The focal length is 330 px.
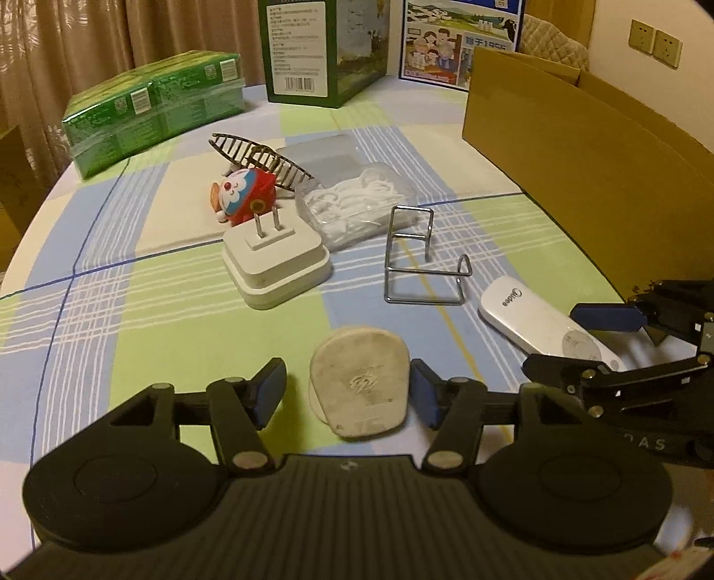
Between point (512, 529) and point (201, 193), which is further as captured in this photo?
point (201, 193)

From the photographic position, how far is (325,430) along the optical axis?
0.502 ft

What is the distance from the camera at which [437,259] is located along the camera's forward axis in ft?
0.772

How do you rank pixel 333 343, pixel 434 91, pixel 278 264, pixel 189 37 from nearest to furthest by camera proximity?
pixel 333 343 < pixel 278 264 < pixel 434 91 < pixel 189 37

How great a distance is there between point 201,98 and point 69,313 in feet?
1.079

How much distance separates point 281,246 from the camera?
20.4 centimetres

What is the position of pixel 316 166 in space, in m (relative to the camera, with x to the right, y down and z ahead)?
(-0.029, -0.104, 0.281)

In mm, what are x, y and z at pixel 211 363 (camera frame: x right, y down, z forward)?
(-79, 46, 176)

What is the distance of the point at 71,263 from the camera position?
23.0 centimetres

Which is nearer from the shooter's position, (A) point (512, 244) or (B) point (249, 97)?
(A) point (512, 244)

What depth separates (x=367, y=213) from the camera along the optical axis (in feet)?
0.790

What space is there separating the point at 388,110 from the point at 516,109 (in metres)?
0.214

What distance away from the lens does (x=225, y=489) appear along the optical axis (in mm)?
52

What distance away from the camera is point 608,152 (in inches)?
7.20

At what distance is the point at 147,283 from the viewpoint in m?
0.217

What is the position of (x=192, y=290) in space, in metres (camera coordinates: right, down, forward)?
(-0.108, 0.005, 0.213)

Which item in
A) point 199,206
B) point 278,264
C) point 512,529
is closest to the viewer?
point 512,529

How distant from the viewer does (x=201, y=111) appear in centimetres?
38.5

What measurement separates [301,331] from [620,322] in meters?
0.199

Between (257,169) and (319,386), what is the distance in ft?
0.578

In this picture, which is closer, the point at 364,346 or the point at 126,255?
the point at 364,346

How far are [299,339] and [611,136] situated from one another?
26.8 cm

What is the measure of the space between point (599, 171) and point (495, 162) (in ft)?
0.479
